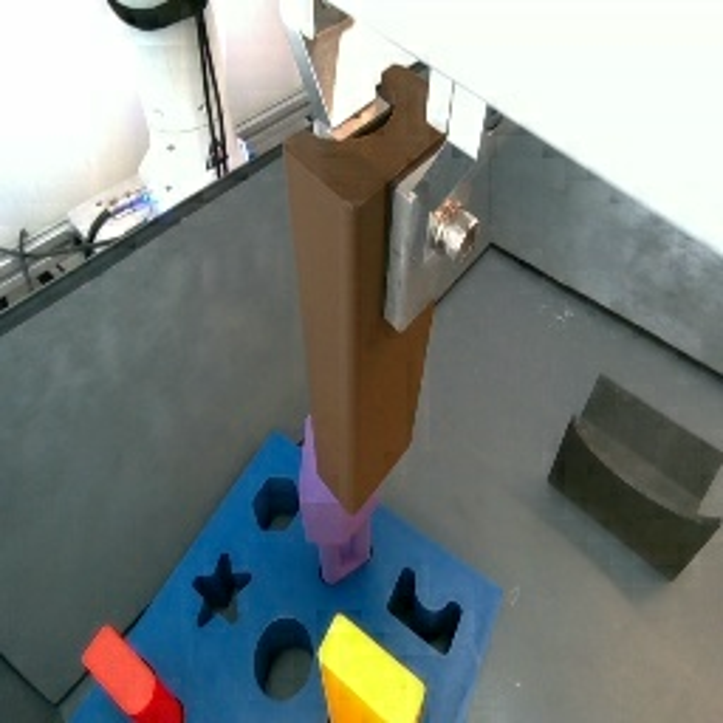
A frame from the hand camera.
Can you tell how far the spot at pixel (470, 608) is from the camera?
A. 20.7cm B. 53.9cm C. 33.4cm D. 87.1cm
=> C. 33.4cm
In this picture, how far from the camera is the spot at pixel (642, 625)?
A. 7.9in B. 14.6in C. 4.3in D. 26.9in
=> B. 14.6in
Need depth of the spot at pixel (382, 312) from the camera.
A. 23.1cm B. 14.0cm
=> B. 14.0cm
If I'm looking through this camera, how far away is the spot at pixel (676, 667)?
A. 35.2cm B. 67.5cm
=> A. 35.2cm
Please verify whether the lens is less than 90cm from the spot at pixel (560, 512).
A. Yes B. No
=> A. Yes
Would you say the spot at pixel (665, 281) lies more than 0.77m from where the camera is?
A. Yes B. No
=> B. No
